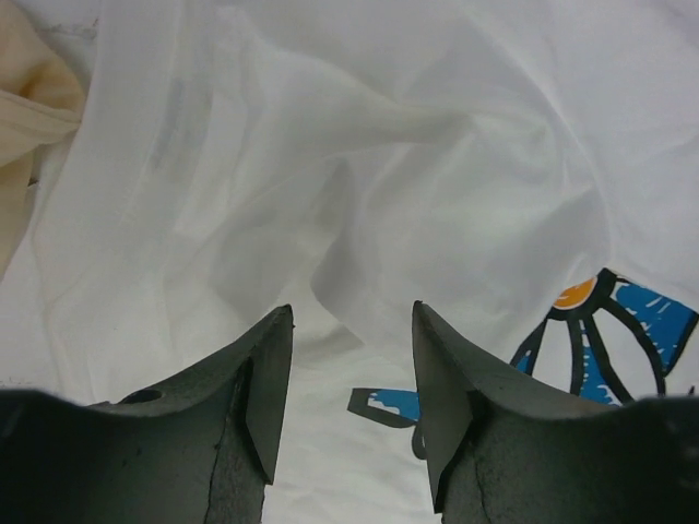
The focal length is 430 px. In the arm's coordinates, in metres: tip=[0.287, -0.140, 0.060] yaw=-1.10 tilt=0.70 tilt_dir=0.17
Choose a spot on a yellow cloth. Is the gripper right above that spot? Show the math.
Yellow cloth: pixel (45, 106)
Where the gripper would land: (325, 281)
Error right in the image ≈ -0.093 m
Error up in the image ≈ 0.071 m
Image right, in the arm's axes = (cos(yaw), sin(yaw)) = (cos(-1.10), sin(-1.10)) = (0.454, -0.891)
Image up, in the arm's axes = (-sin(yaw), cos(yaw)) = (0.891, 0.454)
Move = error right × image right + error up × image up = -0.093 × (0.454, -0.891) + 0.071 × (0.891, 0.454) = (0.021, 0.115) m
New position = tip + move = (0.287, -0.140) + (0.021, 0.115) = (0.308, -0.025) m
Distance to move = √(0.021² + 0.115²) = 0.117 m
Lined up (within 0.02 m)? 0.117 ≥ 0.02, so no
